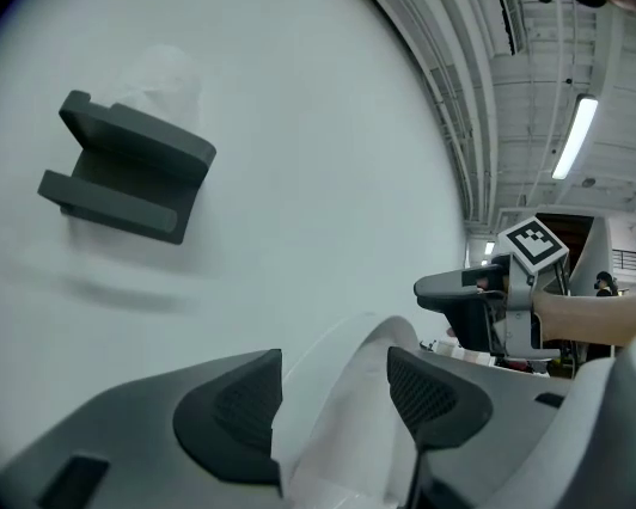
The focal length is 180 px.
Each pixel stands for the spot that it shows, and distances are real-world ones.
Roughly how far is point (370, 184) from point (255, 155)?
1.107 feet

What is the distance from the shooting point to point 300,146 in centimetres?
32.3

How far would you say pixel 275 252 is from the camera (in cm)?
30.4

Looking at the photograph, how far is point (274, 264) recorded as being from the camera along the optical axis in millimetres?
303

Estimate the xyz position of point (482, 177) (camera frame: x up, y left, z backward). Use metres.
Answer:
(1.011, -2.037, -1.652)

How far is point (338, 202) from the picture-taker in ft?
1.32

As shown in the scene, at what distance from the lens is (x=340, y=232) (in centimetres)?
41.2

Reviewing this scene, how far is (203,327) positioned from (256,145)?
292mm

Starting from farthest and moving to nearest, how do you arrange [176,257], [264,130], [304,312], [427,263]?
1. [427,263]
2. [304,312]
3. [264,130]
4. [176,257]

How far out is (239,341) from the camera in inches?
10.34

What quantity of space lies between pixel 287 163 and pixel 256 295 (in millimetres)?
237

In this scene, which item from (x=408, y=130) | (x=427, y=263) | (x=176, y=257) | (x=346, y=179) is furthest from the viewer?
(x=427, y=263)

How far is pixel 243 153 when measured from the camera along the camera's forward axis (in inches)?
9.96

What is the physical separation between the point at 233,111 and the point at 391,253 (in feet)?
1.92

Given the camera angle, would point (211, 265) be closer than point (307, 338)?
Yes

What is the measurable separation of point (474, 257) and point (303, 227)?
231.07 inches

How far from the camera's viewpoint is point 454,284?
0.17 meters

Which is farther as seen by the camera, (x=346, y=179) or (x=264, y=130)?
(x=346, y=179)

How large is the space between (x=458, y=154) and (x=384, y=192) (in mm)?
1823

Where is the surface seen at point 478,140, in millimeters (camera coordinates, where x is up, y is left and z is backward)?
(1155, -1537, -1204)

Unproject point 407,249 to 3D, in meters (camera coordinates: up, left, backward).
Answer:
(0.025, -0.375, -0.705)

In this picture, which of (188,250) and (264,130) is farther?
(264,130)

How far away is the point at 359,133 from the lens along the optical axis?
0.45m
